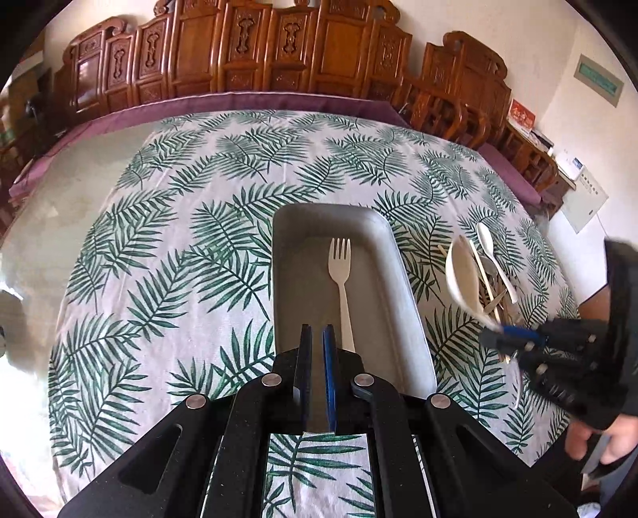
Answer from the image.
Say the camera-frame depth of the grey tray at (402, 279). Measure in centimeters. 21.9 cm
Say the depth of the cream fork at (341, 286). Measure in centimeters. 25.5 cm
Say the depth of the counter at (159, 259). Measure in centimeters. 24.1 cm
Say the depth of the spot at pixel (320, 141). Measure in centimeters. 43.7 cm
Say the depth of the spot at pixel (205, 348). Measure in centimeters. 20.2 cm
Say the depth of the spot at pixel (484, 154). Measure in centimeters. 90.3 cm
